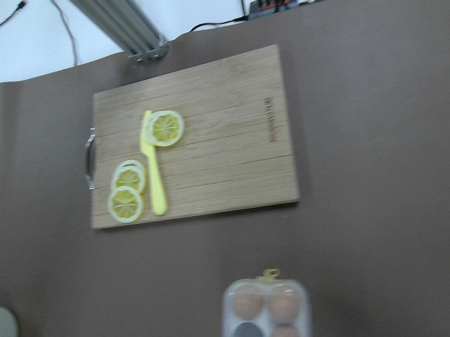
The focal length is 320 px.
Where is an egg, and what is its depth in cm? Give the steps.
Pixel: (247, 303)
Edges: (234, 298), (262, 305)
Apparent size = √((262 - 234)² + (305 - 298)²) = 29 px
Actual size ≈ 3.5 cm
Distance from the camera = focal length × actual size / apparent size = 320 × 3.5 / 29 = 38.6 cm
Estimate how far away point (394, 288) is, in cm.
39.6
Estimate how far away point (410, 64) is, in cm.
44.6
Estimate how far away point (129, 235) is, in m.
0.52
